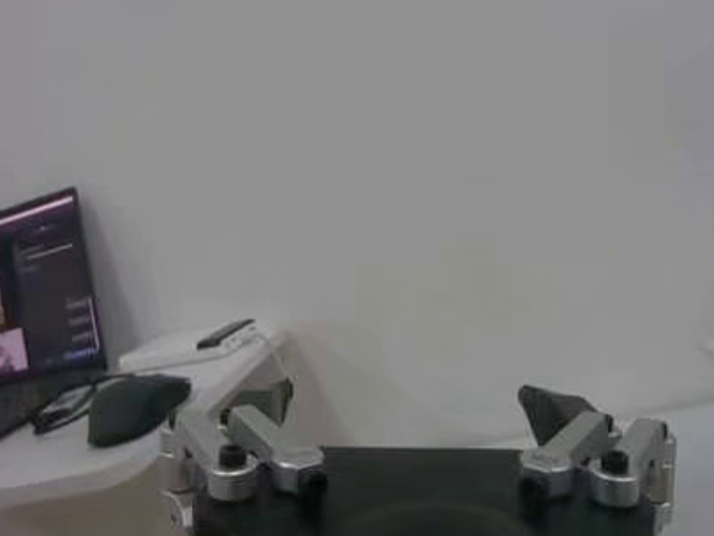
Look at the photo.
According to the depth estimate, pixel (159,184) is 76.7 centimeters from the camera.
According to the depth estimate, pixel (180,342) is 72.4 centimeters from the camera.
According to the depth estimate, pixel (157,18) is 73.2 centimeters from the camera.
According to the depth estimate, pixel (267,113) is 71.4 centimeters from the camera.
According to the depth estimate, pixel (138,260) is 79.2 centimeters from the camera.
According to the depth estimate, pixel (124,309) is 81.0 centimeters from the camera.
